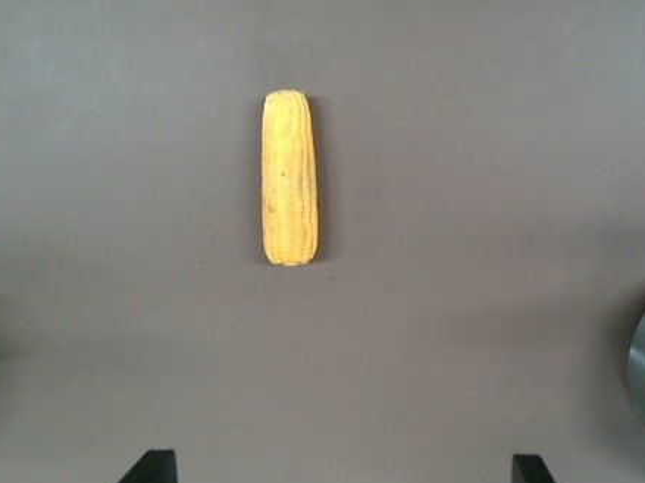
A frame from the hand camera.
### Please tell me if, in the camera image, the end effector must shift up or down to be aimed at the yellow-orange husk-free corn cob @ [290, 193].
up

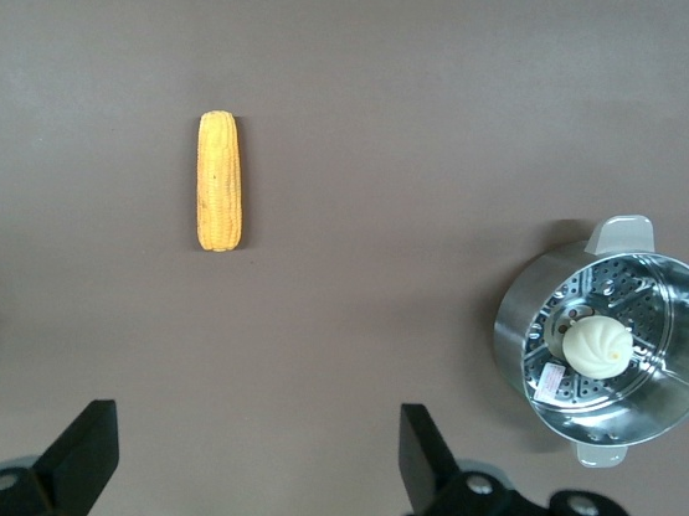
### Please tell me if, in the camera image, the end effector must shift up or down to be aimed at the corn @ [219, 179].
up

